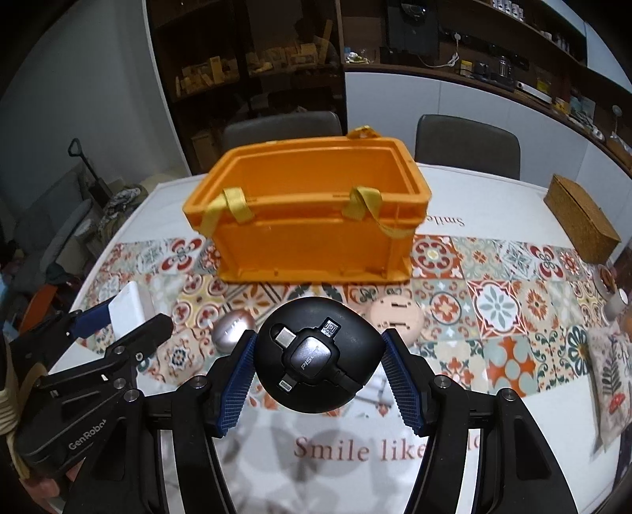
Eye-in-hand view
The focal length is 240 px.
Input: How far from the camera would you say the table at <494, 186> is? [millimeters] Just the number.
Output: 505
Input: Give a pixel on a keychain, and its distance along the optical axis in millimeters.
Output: keychain not found
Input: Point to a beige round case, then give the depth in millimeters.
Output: <395, 314>, 270 millimetres
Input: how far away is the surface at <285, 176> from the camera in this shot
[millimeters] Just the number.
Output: 399
